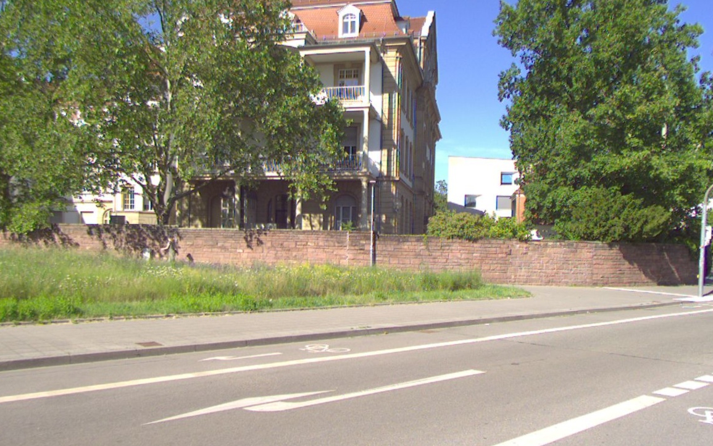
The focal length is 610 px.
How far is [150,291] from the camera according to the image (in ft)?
46.7

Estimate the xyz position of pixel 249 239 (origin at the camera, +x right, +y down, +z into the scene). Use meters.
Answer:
(-5.47, 0.84, 30.87)

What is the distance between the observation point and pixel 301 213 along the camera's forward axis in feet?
134

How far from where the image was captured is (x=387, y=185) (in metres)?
42.7

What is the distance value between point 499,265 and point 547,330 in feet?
57.4

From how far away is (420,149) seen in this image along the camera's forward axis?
5391 cm

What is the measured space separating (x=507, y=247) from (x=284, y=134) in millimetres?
12297

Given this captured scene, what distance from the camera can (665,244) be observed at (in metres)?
35.7

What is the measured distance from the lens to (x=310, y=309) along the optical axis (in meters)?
14.9

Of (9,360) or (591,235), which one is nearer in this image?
(9,360)

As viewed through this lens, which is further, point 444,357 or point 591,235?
point 591,235

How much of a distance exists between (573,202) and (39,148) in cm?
2734

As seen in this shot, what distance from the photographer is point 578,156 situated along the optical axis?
116ft

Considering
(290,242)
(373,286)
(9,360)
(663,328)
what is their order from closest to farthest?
(9,360)
(663,328)
(373,286)
(290,242)

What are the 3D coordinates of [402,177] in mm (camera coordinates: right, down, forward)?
(3187, -3035, 43937)

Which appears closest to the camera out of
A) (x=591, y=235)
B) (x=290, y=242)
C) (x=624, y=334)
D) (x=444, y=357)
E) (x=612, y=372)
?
(x=612, y=372)

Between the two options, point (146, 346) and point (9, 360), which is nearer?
point (9, 360)

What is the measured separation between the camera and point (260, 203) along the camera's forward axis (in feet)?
146

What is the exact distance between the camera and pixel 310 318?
13214mm

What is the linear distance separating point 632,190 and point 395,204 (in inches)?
580

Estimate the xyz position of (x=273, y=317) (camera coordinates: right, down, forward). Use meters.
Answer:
(-1.81, 1.96, 13.14)

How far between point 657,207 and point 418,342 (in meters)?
25.8

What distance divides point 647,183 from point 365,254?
15.4m
